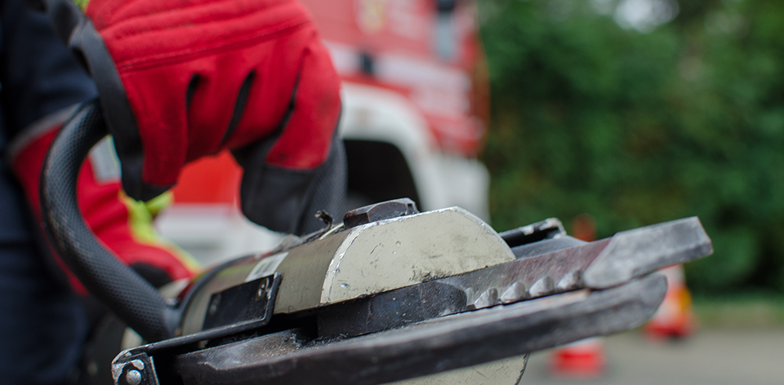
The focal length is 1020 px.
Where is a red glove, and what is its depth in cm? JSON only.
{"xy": [100, 206], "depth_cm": 95.3}
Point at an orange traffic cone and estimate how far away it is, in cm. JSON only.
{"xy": [584, 349], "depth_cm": 269.3}
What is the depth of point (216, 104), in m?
0.740
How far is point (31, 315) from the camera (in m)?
0.913
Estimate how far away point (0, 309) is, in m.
0.887
